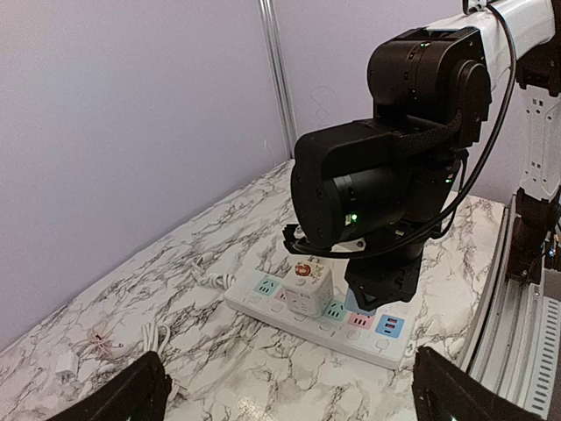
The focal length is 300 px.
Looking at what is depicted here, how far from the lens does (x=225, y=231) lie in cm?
70.7

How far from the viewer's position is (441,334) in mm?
367

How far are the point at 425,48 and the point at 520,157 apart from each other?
0.623m

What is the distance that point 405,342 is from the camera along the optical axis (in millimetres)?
343

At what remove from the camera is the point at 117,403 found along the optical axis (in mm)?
61

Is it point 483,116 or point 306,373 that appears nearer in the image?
point 483,116

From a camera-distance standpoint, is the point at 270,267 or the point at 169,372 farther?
the point at 270,267

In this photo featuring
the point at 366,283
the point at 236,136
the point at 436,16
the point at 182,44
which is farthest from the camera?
the point at 236,136

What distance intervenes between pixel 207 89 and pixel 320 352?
0.689m

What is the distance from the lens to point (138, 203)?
670 millimetres

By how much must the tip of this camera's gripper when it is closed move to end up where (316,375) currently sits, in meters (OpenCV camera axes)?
(0.039, 0.161, 0.266)

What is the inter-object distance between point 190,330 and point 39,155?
18.68 inches

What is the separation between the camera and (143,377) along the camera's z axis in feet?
0.253

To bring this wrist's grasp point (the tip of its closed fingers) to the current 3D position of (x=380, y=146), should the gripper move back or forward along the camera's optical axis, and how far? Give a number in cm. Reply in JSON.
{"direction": "forward", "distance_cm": 7.5}

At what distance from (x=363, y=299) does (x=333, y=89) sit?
27.40 inches

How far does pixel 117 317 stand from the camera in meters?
0.505

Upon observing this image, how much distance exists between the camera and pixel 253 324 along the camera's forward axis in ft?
1.485

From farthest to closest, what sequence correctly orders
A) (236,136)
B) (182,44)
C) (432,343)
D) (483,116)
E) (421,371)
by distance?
1. (236,136)
2. (182,44)
3. (432,343)
4. (483,116)
5. (421,371)

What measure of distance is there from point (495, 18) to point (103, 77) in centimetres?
69.5

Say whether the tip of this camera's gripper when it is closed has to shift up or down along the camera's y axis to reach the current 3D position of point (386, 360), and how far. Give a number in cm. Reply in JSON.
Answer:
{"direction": "down", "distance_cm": 12.9}

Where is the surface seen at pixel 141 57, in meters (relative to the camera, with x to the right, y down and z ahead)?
(-0.342, -0.375, 0.574)

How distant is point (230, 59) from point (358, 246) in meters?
0.727

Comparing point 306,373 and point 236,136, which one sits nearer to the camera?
point 306,373

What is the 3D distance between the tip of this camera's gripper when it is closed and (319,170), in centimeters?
10.7

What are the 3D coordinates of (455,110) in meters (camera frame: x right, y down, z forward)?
(0.102, -0.064, 0.151)

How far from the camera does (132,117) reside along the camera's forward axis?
23.80 inches

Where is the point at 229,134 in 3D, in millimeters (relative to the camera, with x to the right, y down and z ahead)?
(-166, -238, 833)
